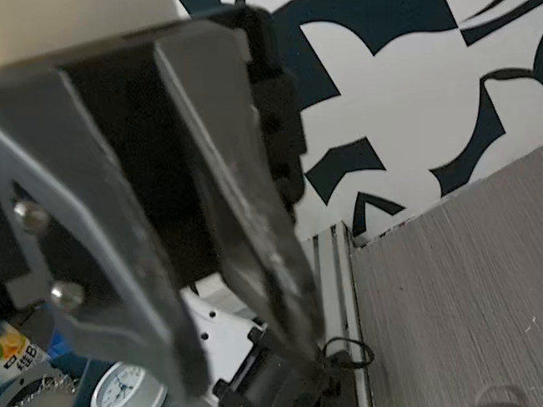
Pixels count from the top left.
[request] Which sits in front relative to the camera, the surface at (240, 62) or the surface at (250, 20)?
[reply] surface at (240, 62)
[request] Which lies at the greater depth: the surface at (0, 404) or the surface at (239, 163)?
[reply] surface at (0, 404)
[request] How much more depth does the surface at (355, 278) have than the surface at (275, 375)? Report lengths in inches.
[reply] 8.9
